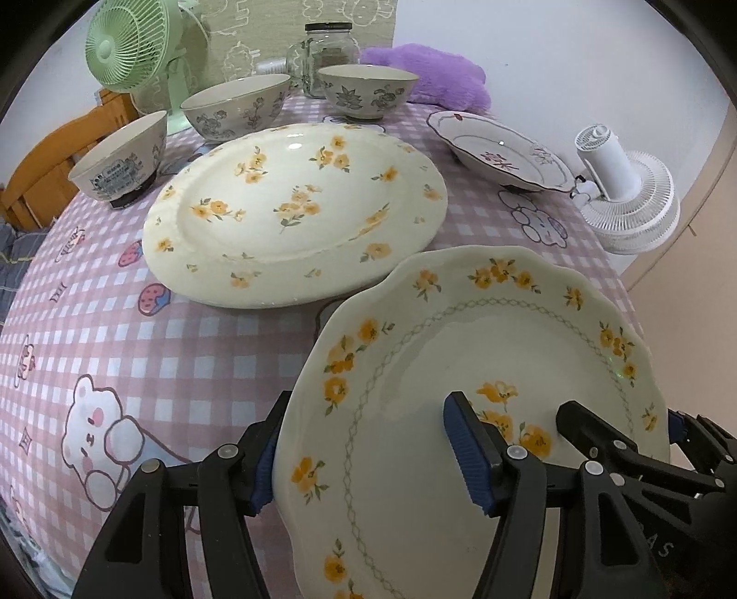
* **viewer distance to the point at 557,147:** 19.1 inches.
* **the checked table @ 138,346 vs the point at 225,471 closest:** The point at 225,471.
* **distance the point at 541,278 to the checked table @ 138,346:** 9.5 inches.
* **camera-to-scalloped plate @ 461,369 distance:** 5.2 inches.
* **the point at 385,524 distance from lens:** 3.6 inches.
